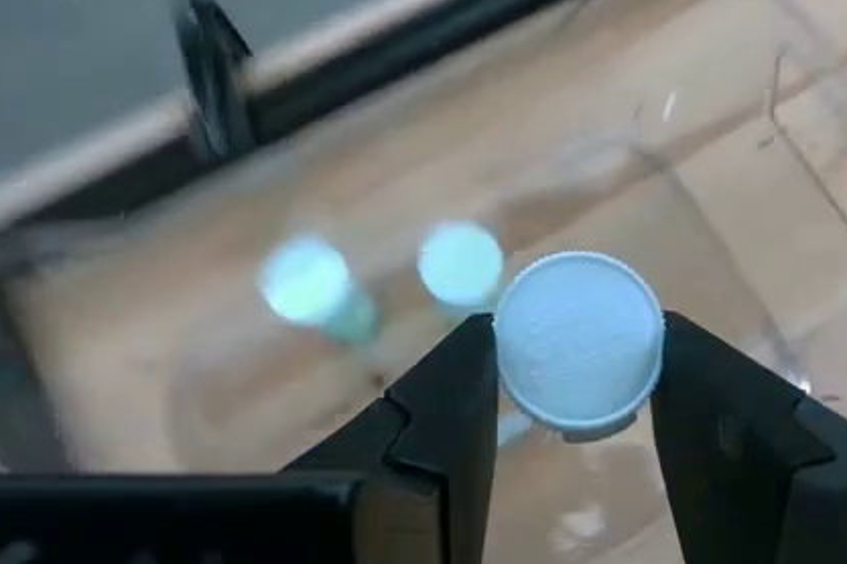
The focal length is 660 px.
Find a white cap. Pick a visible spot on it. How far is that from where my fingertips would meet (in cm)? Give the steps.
Where the fingertips would meet: pixel (579, 347), depth ≈ 11.0 cm
White cap: pixel (579, 311), depth ≈ 9.8 cm
Ahead = object depth - fingertip depth = 9.8 - 11.0 = -1.2 cm
Right of the fingertips ≈ -0.1 cm
Down from the fingertips ≈ -0.7 cm
Straight-line distance = sqrt(ahead^2 + right^2 + down^2) = sqrt((-1.2)^2 + (-0.1)^2 + (-0.7)^2) = 1.4 cm
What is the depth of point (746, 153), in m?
0.29
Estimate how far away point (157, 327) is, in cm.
26.4
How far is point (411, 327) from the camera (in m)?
0.26
